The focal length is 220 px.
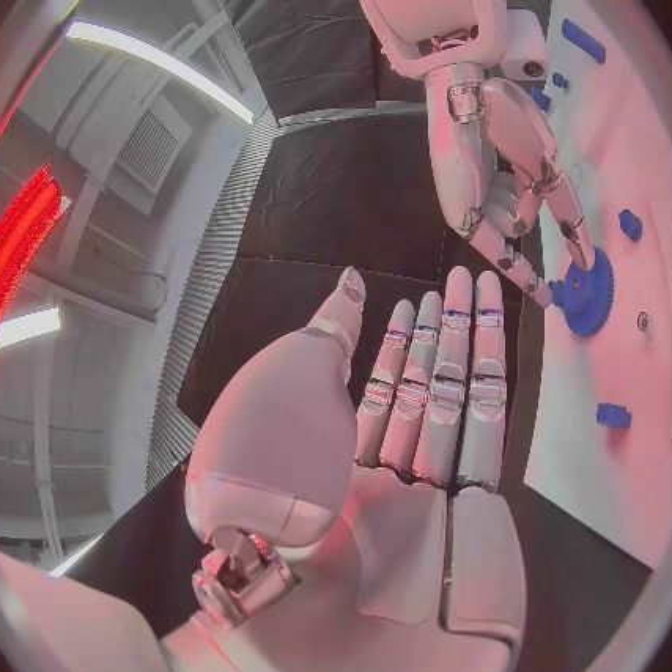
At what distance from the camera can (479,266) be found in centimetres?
61.3

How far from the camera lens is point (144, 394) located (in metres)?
1.181

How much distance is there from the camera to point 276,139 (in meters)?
1.152

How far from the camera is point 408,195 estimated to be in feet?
2.473

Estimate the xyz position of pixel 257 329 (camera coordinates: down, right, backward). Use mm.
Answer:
(-23, -340, -884)

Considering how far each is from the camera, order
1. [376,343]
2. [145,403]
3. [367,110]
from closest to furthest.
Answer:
[376,343]
[367,110]
[145,403]

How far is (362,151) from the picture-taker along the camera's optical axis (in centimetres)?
87.7

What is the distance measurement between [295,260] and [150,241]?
1439 millimetres

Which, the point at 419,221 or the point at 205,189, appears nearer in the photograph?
the point at 419,221

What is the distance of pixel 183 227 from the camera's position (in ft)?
4.281

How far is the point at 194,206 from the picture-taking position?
1314mm

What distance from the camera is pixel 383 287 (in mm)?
729

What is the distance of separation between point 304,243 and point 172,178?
150.2 cm

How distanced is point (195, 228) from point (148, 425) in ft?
3.987

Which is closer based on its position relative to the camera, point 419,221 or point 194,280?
point 419,221

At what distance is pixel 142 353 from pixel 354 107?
1.968m

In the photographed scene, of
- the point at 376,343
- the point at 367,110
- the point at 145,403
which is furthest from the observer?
the point at 145,403

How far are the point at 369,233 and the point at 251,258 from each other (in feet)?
1.933

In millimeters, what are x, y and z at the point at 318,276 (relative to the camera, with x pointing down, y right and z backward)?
(-190, -68, -828)

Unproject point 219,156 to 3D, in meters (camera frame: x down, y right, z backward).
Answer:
(-1.173, -0.938, -1.350)

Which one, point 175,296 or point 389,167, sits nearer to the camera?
point 389,167

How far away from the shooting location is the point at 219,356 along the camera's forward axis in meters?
0.933

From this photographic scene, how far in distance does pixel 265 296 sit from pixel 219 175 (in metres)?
1.132
